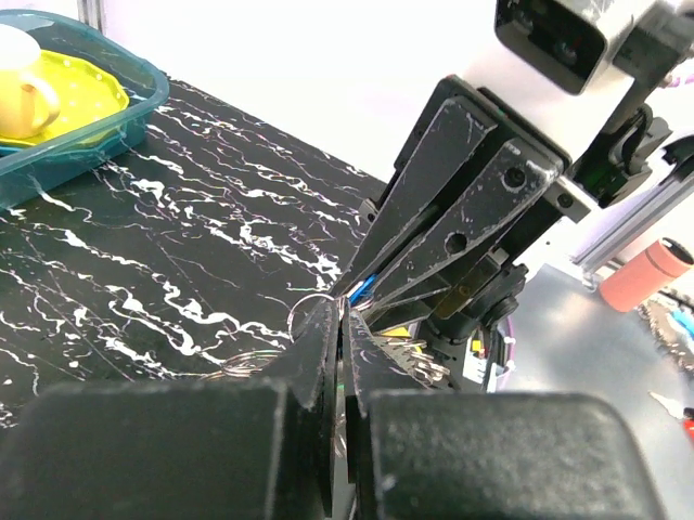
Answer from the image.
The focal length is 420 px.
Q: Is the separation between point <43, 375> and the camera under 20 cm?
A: No
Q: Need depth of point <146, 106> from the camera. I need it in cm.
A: Maybe 53.3 cm.
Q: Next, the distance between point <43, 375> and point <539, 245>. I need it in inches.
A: That's roughly 19.5 in.
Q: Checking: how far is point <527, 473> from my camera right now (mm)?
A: 31 mm or so.
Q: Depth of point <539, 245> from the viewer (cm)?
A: 44.6 cm or so.
